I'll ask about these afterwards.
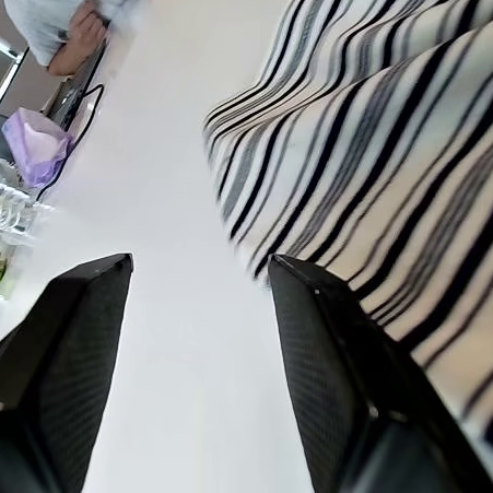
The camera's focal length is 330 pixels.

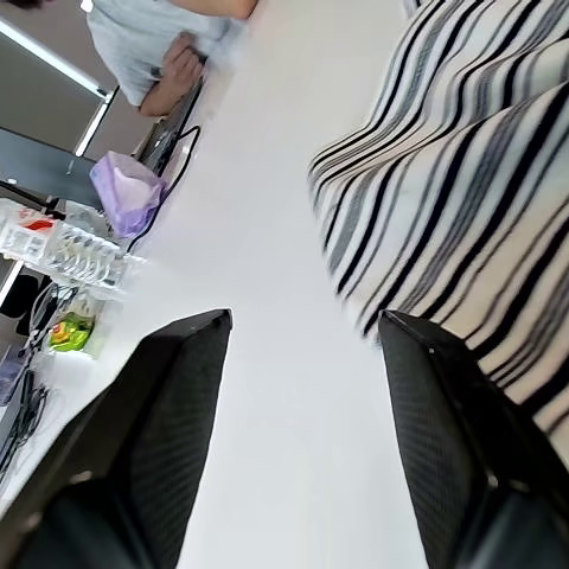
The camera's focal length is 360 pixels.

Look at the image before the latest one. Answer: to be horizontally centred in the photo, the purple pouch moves right.
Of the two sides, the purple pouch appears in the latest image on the left.
